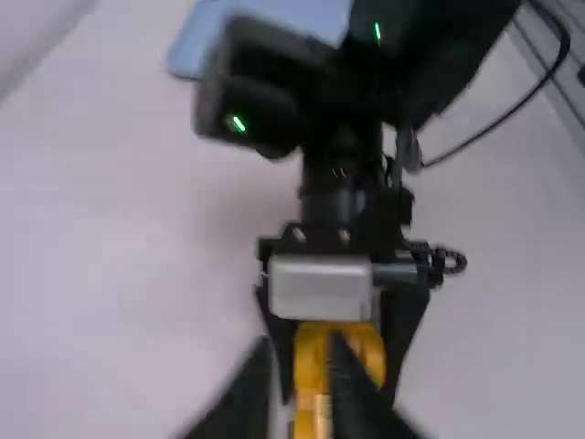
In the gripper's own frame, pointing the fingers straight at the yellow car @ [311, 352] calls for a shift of 1 centimeter to the right and 9 centimeters down.
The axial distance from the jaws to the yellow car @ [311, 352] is 9 centimeters.
